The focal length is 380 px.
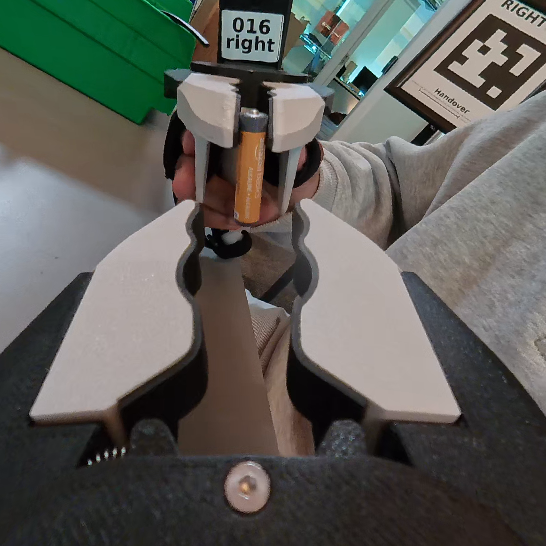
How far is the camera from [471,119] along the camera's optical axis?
0.740m

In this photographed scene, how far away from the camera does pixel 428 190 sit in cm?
37.0

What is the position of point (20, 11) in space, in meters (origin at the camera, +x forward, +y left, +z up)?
(0.267, 0.201, 0.209)

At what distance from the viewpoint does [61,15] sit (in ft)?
0.895

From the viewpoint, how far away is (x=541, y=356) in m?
0.221

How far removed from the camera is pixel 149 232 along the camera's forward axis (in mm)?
105

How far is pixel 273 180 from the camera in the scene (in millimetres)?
219

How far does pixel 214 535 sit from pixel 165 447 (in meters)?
0.015

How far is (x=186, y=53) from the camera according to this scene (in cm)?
30.9

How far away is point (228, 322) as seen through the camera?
254mm

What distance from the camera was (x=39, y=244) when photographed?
193 millimetres

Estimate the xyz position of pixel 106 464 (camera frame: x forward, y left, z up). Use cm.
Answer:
(5.4, 2.3, -2.6)

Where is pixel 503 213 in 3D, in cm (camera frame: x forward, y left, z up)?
(27.0, -15.9, 4.5)
